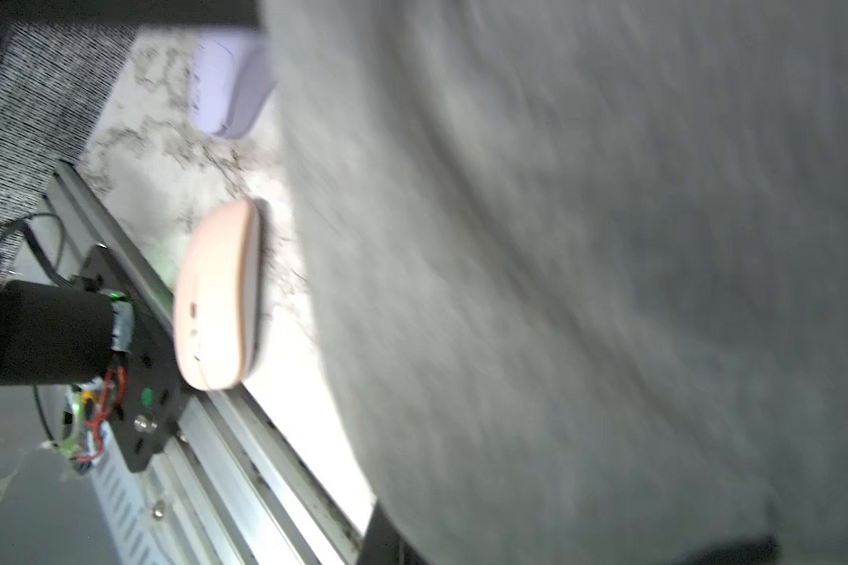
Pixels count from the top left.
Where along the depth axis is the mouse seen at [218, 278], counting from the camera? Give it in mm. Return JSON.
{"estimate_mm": 200}
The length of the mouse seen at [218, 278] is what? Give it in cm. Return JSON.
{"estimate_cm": 10.6}
